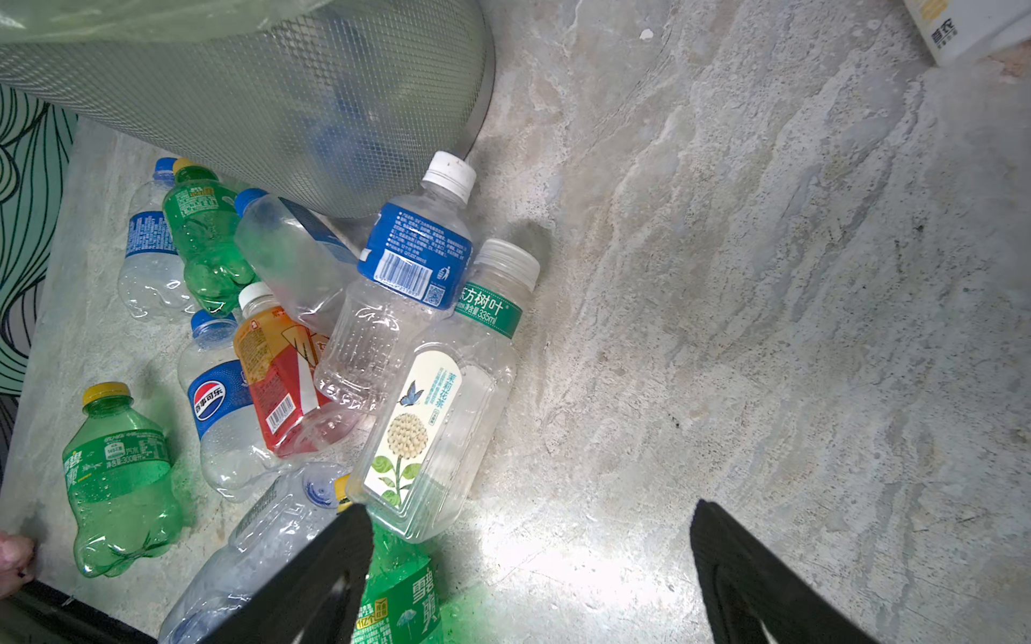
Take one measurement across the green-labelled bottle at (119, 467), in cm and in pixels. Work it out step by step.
True size ≈ 15.1 cm
Edge pixels: (110, 382), (131, 563)
Apparent size = √((131 − 110)² + (563 − 382)²) = 182 px
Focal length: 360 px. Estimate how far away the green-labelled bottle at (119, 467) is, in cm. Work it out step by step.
Distance from the camera = focal length × true size ÷ apparent size = 360 × 15.1 ÷ 182 = 29.9 cm
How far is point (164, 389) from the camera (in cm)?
37.6
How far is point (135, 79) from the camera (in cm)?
15.2
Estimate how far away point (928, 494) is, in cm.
16.7
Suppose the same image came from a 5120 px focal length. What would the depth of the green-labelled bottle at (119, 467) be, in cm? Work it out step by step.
Distance from the camera = focal length × true size ÷ apparent size = 5120 × 15.1 ÷ 182 = 424.8 cm
